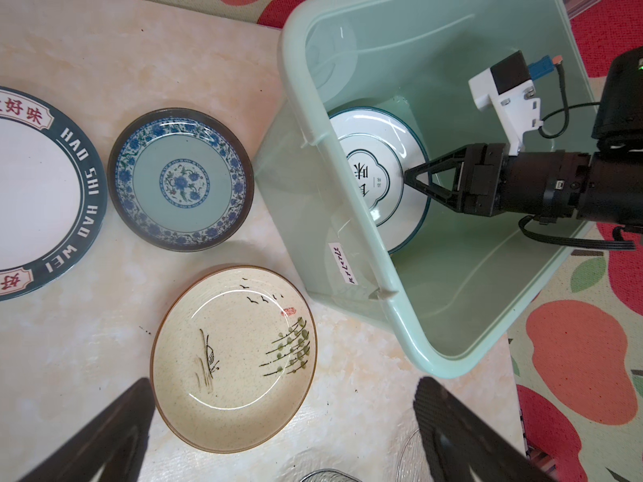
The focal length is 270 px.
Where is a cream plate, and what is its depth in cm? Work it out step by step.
Pixel: (236, 358)
Endpoints: (168, 310), (299, 407)
Size in pixels = sqrt((299 - 168)^2 + (407 - 310)^2) = 163 px
Actual size ≈ 17.7 cm
Depth = focal length * actual size / size in pixels = 270 * 17.7 / 163 = 29.3 cm
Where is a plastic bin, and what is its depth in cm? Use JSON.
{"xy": [296, 91], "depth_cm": 16.0}
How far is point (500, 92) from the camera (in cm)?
26.6
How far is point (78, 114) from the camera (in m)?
0.282
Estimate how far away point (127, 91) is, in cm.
30.1
